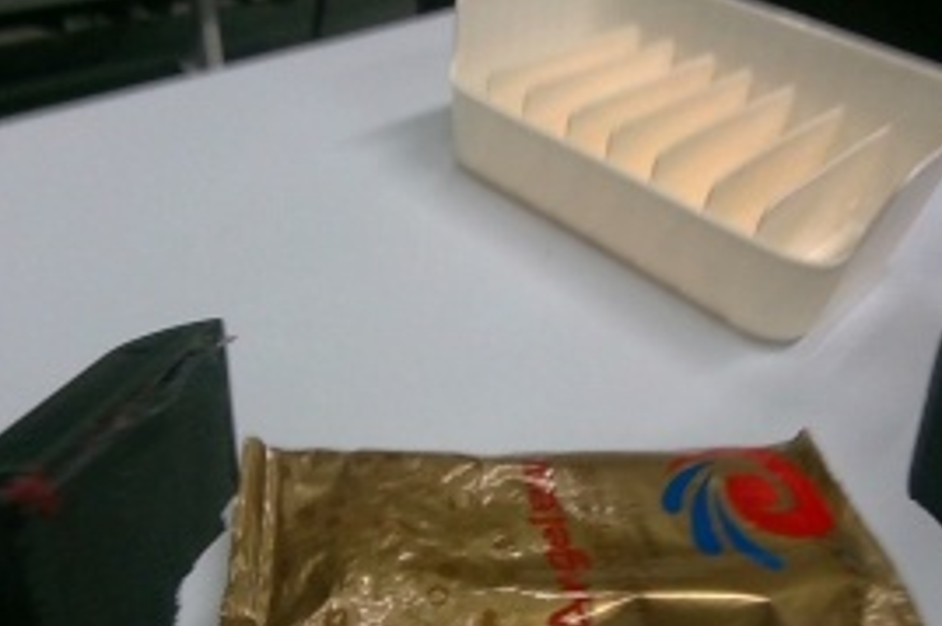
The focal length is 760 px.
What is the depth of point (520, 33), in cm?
42.2
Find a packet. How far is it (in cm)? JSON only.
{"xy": [460, 585], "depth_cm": 20.1}
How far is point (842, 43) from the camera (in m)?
0.377
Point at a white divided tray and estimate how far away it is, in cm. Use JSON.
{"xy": [723, 134], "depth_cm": 36.3}
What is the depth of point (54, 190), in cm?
36.9
